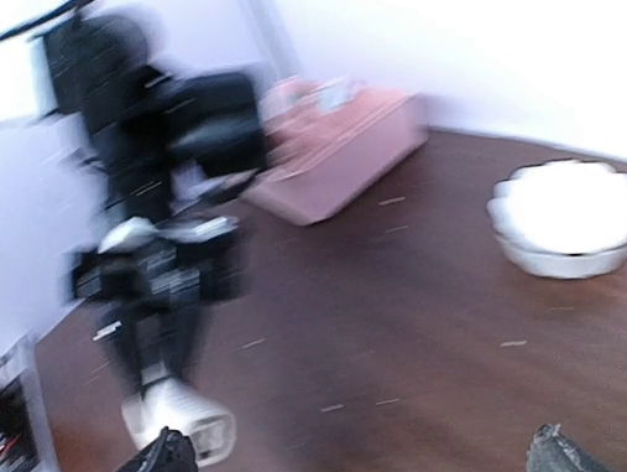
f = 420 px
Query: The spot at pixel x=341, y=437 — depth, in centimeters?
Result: 30.7 cm.
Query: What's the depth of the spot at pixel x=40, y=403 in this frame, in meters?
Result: 0.480 m.
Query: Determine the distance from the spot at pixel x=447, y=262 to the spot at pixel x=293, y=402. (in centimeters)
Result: 20.0 cm.
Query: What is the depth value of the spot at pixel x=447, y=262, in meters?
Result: 0.403 m.
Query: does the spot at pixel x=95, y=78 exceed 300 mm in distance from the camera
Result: Nope.
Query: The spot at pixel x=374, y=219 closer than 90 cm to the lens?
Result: Yep.
